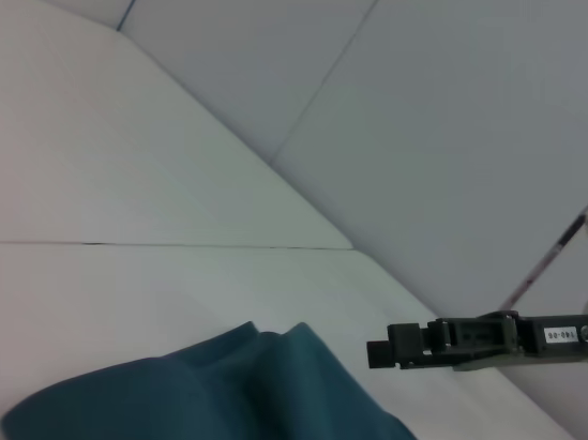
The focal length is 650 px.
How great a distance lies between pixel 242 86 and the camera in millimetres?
994

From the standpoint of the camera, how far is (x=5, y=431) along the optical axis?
0.294 metres

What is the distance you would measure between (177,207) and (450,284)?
387mm

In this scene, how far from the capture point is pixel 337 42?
0.917 m

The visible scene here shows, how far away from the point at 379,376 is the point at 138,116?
43.2 cm

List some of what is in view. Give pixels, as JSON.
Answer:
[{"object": "shirt", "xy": [213, 399]}]

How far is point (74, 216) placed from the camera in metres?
0.494

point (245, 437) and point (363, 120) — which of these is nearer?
point (245, 437)

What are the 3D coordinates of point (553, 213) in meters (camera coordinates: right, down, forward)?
(0.304, -0.008, 0.779)

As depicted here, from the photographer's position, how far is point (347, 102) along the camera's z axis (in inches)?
35.76

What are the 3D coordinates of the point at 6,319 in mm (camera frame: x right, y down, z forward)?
(-156, 54, 356)

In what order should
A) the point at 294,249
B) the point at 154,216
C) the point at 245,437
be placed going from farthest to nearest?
the point at 294,249 → the point at 154,216 → the point at 245,437

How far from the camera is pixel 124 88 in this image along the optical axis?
856mm

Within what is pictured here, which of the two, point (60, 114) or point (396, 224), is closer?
point (60, 114)

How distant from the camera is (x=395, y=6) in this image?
0.876 metres

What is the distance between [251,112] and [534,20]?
411 millimetres

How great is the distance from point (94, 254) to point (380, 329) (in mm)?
328

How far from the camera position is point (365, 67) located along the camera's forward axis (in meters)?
0.895
